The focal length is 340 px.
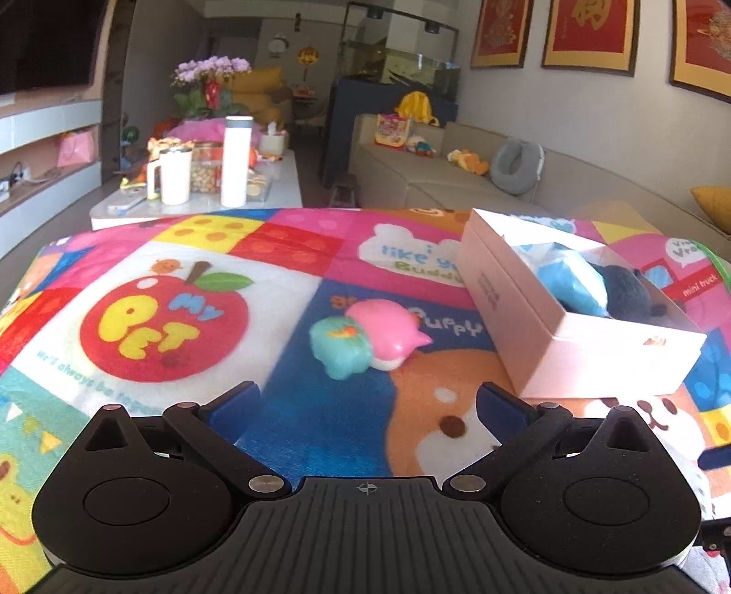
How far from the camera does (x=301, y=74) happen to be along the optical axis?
15.554 feet

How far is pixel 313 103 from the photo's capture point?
149.39 inches

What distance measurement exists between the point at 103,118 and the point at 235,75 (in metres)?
1.712

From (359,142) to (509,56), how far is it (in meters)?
1.253

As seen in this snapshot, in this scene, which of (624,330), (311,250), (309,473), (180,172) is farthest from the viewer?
(180,172)

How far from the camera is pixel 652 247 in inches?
14.07

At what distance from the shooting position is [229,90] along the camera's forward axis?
1.371m

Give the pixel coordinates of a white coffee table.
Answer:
[200, 205]

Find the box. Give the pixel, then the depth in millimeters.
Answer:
(539, 320), 193 millimeters

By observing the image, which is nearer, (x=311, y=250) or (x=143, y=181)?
(x=311, y=250)

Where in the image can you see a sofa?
(457, 173)

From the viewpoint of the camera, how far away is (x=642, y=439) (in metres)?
0.064

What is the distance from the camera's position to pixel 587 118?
4.117 ft

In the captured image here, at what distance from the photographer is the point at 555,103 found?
145.3 cm

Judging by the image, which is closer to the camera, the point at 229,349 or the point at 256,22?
the point at 229,349

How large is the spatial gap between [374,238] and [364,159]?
180.3 cm

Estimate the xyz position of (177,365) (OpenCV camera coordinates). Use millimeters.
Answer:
(-112, 38, 179)

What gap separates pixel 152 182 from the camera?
0.679 m

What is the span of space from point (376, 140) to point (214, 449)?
7.656 ft

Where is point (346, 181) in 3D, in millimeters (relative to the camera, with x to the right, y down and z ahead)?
(-139, -823, 2253)
